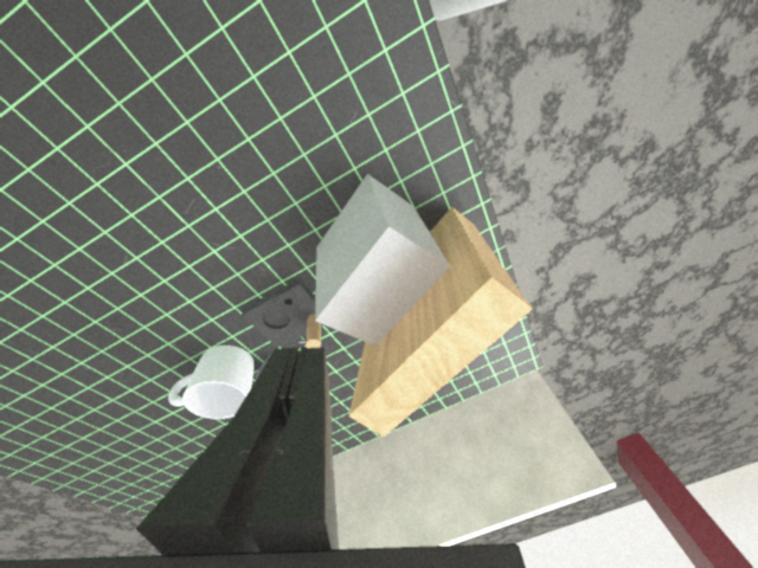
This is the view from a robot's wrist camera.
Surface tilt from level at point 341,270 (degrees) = 90
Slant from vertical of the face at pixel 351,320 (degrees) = 90
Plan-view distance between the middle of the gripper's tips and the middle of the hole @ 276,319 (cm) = 21.0
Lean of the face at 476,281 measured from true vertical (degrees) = 16
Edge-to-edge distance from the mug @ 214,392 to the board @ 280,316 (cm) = 4.7
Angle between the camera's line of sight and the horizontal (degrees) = 54
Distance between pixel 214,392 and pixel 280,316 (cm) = 15.7
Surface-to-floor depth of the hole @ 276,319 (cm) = 0.7
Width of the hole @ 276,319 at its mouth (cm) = 3.4
